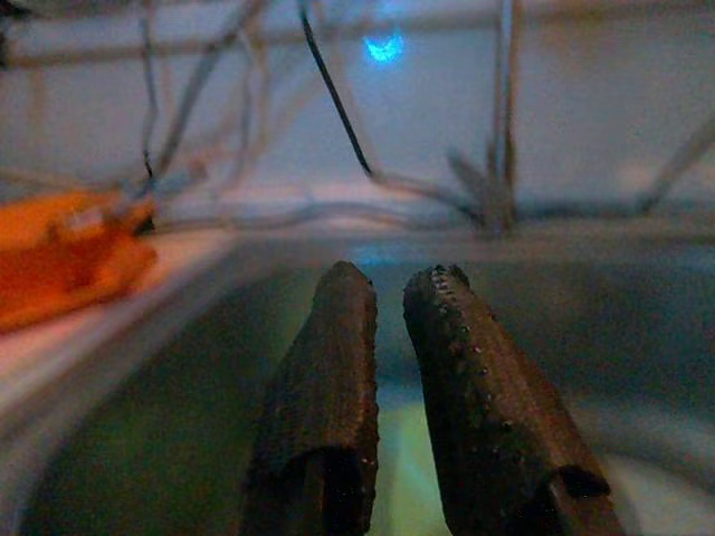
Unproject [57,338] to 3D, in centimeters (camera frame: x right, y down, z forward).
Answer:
(-19.1, 4.9, 28.9)

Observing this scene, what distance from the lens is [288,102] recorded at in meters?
0.472

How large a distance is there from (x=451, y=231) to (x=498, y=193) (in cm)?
7.0

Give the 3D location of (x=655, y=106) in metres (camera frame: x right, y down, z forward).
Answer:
(0.284, -0.148, 0.420)

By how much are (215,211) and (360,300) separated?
0.477 metres

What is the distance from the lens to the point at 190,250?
0.456 metres

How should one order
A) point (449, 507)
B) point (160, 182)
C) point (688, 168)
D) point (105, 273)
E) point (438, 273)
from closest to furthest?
1. point (449, 507)
2. point (438, 273)
3. point (105, 273)
4. point (688, 168)
5. point (160, 182)

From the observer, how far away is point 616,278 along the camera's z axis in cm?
38.8

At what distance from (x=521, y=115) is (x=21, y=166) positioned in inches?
23.07

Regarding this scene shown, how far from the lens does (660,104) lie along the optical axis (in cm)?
41.9

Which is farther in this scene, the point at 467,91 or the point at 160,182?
the point at 160,182

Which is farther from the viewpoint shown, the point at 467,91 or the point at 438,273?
the point at 467,91

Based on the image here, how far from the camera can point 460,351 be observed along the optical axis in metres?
0.070

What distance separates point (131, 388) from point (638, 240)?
416 millimetres

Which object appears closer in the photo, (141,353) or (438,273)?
(438,273)

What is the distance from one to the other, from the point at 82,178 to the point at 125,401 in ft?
1.312

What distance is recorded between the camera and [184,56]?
1.525 feet

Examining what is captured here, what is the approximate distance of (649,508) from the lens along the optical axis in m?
0.295

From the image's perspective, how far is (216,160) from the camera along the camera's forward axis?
1.679ft

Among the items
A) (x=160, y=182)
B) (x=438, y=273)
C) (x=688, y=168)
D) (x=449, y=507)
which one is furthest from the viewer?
(x=160, y=182)

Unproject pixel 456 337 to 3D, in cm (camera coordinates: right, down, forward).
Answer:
(1.6, 1.2, 7.2)

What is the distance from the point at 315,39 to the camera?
0.440m

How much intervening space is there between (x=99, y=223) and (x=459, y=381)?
32.6 cm
